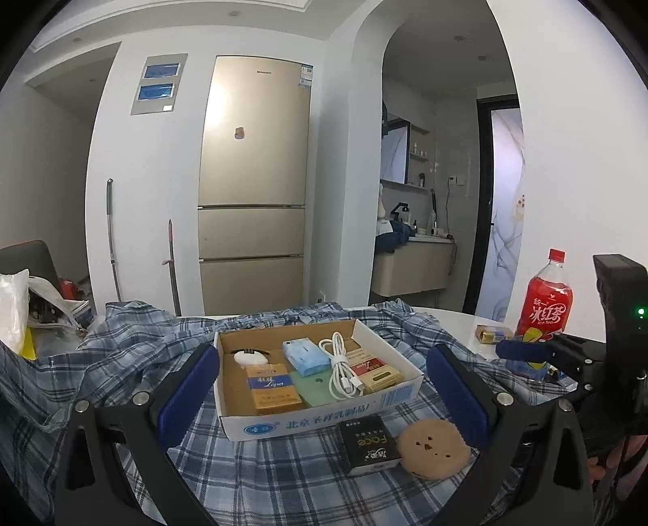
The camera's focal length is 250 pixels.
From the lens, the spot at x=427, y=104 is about 193.5cm away.
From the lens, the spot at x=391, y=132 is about 201.9cm away.
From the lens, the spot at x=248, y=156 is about 103.9cm away.
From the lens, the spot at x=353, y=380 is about 28.8cm away.
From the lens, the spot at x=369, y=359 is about 34.0cm away.
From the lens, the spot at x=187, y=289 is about 152.4cm away.
